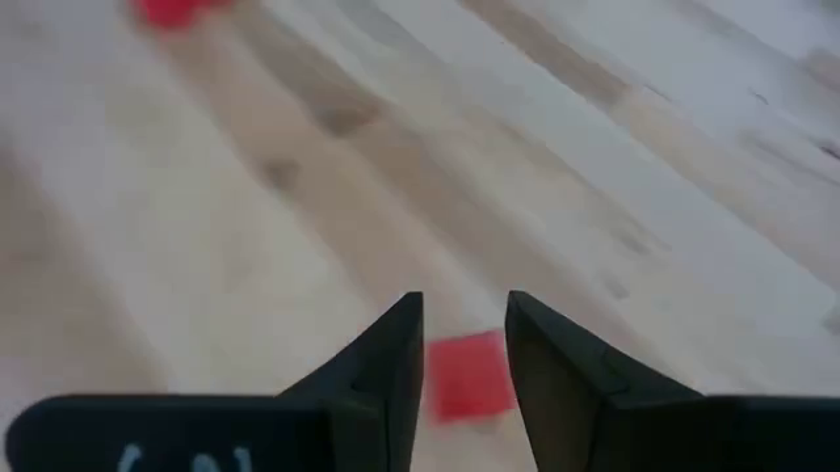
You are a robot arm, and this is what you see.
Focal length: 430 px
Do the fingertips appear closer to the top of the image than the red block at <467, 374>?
Yes.
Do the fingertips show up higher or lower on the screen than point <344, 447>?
Higher.
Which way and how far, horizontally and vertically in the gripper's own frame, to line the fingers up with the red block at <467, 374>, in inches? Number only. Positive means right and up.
(0.3, -2.5)
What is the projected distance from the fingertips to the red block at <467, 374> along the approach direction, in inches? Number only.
2.1
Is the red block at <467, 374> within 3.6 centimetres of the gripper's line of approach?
No.
